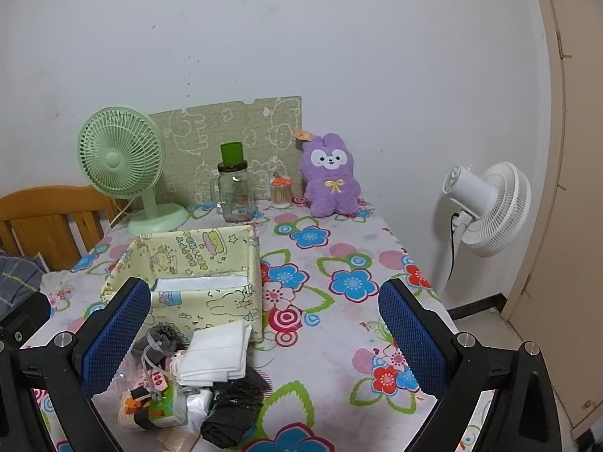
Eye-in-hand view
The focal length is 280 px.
With the gripper camera view in mind, would the purple plush rabbit be narrower than 0.21 meters? Write 1 for yes and 0 for no. Answer: 1
The purple plush rabbit stays where it is. Does the white cloth at (215, 356) need to move up or down in the image to get there? Answer: up
in the image, relative to the white cloth at (215, 356), is the purple plush rabbit left or right? Answer: right
To place the purple plush rabbit at the green lid, which direction across the image would it travel, left or right? Answer: left
